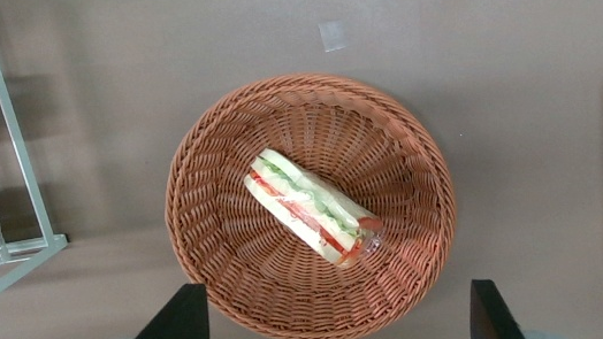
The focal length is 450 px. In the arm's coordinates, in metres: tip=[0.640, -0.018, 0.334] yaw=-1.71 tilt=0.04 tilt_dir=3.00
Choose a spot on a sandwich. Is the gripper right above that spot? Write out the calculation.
Sandwich: pixel (311, 206)
Spot straight below the gripper: (356, 113)
Error right in the picture ≈ -0.041 m
Error up in the picture ≈ -0.069 m
Picture right, in the arm's axes = (cos(yaw), sin(yaw)) = (cos(-1.71), sin(-1.71)) = (-0.139, -0.990)
Picture up, in the arm's axes = (-sin(yaw), cos(yaw)) = (0.990, -0.139)
Move = error right × picture right + error up × picture up = -0.041 × (-0.139, -0.990) + (-0.069) × (0.990, -0.139) = (-0.063, 0.050) m
Goal = tip + move = (0.640, -0.018) + (-0.063, 0.050) = (0.577, 0.032) m
Distance to move = √((-0.063)² + 0.050²) = 0.080 m
Lined up (within 0.02 m)? 0.080 ≥ 0.02, so no
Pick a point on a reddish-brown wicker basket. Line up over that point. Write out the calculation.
Reddish-brown wicker basket: pixel (222, 170)
Spot straight below the gripper: (356, 113)
Error right in the picture ≈ -0.148 m
Error up in the picture ≈ -0.061 m
Picture right, in the arm's axes = (cos(yaw), sin(yaw)) = (cos(-1.71), sin(-1.71)) = (-0.139, -0.990)
Picture up, in the arm's axes = (-sin(yaw), cos(yaw)) = (0.990, -0.139)
Move = error right × picture right + error up × picture up = -0.148 × (-0.139, -0.990) + (-0.061) × (0.990, -0.139) = (-0.040, 0.155) m
Goal = tip + move = (0.640, -0.018) + (-0.040, 0.155) = (0.600, 0.137) m
Distance to move = √((-0.040)² + 0.155²) = 0.160 m
Lined up to begin with (within 0.02 m)? 0.160 ≥ 0.02, so no
